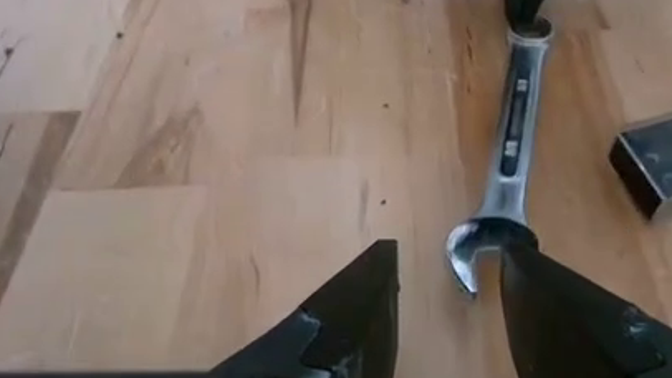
### What distance separates point (603, 133) from the camera? Use inches.
6.0 in

### How far is point (537, 350) from me, looking through this camera? Use inches.
3.3 in

### How much more depth does point (171, 53) have than point (480, 350)? Use inches.
2.8 in

### Is point (381, 176) nearer than 14 in to the camera or not?
Yes

### Depth of point (604, 57) from the viewer? Use inches.
6.7 in

### Between point (171, 53) and point (537, 350), what's the distance? Use inches.
6.4 in

